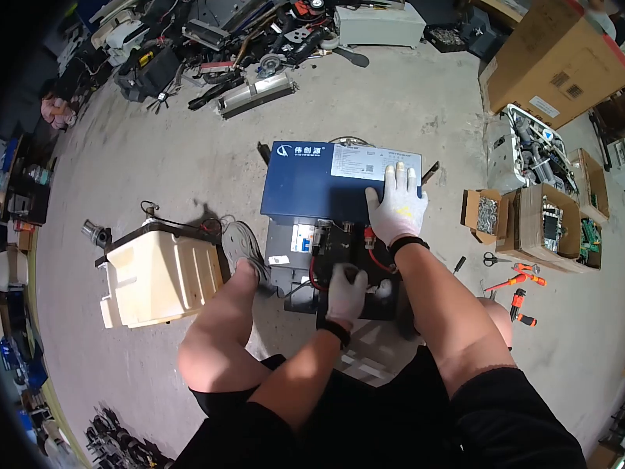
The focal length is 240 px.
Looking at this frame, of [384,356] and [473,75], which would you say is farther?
[473,75]

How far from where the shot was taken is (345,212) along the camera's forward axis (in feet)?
1.679

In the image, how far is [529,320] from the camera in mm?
675

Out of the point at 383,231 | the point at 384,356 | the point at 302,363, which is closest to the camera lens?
the point at 302,363

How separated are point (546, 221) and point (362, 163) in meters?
0.741

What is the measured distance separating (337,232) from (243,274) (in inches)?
12.60

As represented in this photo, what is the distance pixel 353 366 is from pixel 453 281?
0.605 metres

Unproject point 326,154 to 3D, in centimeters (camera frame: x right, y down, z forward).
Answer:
(2.8, -17.9, 51.5)

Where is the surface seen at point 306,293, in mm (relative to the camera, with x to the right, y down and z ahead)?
(-19, 173, 696)

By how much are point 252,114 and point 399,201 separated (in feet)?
2.696

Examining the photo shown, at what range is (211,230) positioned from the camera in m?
0.781

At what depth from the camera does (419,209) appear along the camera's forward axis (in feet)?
1.497

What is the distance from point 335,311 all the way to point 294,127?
0.771 m

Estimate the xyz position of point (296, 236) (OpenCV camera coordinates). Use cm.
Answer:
(-4.2, 0.4, 63.8)

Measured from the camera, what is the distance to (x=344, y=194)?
508mm

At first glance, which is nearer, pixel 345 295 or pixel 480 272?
pixel 345 295

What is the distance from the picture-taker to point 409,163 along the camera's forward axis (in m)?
0.491

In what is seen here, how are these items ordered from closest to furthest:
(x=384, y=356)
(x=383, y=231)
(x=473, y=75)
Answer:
(x=383, y=231) → (x=384, y=356) → (x=473, y=75)

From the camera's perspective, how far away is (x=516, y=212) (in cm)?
64.4

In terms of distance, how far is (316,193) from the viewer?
0.514m

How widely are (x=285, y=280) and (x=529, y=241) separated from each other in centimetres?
83.0

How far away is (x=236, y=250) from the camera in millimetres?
786
